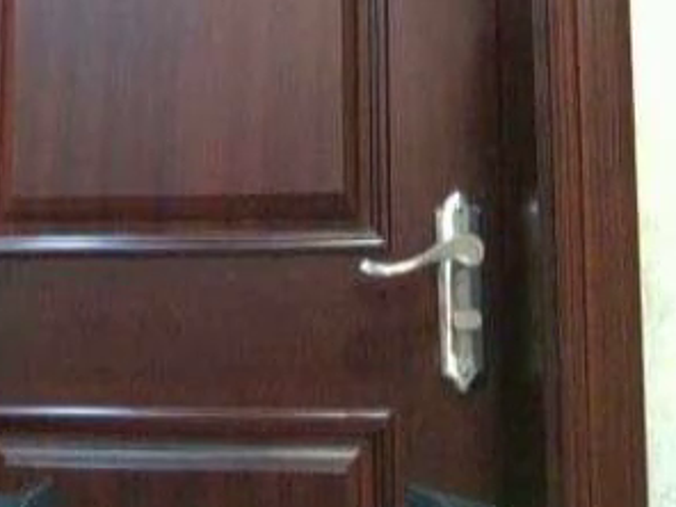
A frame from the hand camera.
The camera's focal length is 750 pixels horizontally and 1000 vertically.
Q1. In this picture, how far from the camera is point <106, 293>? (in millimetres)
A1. 745

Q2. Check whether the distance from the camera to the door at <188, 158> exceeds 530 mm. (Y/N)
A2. Y.

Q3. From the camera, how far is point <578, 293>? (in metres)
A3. 0.673

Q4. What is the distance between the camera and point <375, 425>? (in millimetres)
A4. 758

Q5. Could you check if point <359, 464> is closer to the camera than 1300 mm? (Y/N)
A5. Y.

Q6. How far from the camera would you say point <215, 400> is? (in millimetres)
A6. 748

